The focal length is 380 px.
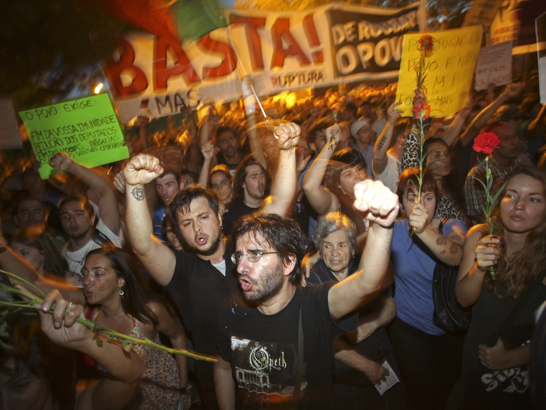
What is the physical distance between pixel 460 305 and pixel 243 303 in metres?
1.56

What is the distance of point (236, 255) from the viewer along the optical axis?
6.65ft

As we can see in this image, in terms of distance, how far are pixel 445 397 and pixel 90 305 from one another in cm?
279

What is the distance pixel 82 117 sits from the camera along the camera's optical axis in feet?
12.5

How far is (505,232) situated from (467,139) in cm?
303

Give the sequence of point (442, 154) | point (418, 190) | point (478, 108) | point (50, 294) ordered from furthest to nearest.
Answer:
1. point (478, 108)
2. point (442, 154)
3. point (418, 190)
4. point (50, 294)

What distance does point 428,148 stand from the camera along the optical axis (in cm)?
398

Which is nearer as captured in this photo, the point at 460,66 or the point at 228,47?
the point at 460,66

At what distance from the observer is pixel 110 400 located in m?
2.19

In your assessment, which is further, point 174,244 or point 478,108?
point 478,108

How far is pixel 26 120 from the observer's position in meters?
3.77

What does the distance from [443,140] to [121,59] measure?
4.09 m

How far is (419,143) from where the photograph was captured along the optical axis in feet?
7.82

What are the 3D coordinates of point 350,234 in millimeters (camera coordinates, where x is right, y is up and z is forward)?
(580, -222, 2825)

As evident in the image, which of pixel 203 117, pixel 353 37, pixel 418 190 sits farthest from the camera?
pixel 353 37

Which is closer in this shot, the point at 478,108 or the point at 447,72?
the point at 447,72

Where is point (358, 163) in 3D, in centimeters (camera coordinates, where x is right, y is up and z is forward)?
(84, 41, 370)

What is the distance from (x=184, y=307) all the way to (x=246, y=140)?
345 cm

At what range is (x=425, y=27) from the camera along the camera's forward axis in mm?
6523

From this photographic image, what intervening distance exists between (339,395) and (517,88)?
4510 millimetres

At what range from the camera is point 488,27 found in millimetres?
6362

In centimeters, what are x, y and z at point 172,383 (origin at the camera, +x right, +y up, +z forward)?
(-72, -129, 273)

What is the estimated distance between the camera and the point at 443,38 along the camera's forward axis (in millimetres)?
3935
